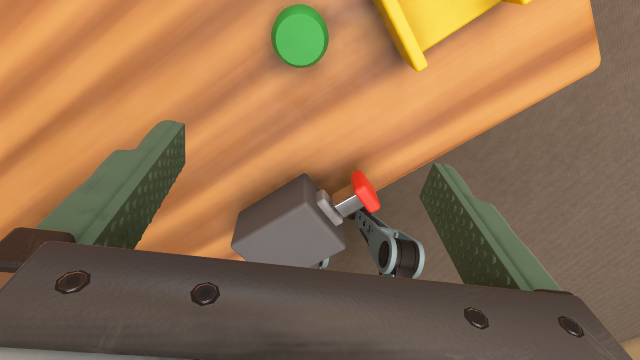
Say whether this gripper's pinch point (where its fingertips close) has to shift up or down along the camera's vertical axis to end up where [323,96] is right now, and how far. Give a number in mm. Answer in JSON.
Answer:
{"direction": "up", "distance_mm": 67}

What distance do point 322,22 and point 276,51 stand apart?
0.133 feet

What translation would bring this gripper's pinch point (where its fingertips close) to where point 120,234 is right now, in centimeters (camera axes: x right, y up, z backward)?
(-5.1, -2.3, 6.1)

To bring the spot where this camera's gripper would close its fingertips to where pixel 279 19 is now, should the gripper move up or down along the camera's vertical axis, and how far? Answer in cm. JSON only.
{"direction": "up", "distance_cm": 10.9}

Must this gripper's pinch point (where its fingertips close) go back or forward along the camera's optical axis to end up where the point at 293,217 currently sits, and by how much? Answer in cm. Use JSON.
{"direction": "forward", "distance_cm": 14.8}

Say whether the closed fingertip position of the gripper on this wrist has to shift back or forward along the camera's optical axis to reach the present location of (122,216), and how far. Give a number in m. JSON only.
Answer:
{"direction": "back", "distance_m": 0.061}

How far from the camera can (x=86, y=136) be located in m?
0.308

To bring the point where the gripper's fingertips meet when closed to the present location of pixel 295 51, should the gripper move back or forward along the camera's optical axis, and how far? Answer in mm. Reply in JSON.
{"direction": "forward", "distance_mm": 100}

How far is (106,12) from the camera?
0.838 ft

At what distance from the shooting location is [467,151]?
1190mm

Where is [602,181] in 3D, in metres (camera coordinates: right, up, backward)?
(1.088, -0.006, -1.291)

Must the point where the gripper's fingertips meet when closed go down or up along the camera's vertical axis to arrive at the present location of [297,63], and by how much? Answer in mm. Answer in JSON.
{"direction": "up", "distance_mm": 82}

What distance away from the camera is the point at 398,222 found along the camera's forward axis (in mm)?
1350

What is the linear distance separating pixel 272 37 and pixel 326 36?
41 mm

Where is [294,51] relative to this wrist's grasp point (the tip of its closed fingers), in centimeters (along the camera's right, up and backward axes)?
(-1.5, 8.9, -10.0)

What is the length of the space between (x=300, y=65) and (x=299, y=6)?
4.1cm

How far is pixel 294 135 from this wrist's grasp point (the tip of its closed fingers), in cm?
17.0

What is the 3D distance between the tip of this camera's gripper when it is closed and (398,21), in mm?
140

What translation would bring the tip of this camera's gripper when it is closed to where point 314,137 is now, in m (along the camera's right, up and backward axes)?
(-0.002, 0.033, -0.167)

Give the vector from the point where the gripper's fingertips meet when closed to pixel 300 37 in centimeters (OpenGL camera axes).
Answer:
(-1.1, 9.7, -9.5)
